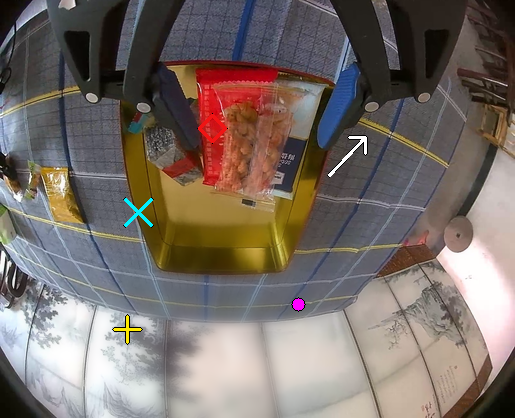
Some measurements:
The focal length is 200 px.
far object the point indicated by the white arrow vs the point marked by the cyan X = The point indicated by the white arrow.
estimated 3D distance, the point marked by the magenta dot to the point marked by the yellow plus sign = 90.9 centimeters.
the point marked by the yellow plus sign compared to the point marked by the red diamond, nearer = The point marked by the red diamond.
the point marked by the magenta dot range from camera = 46.2 centimeters.
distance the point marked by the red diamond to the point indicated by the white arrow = 18.0 centimeters.
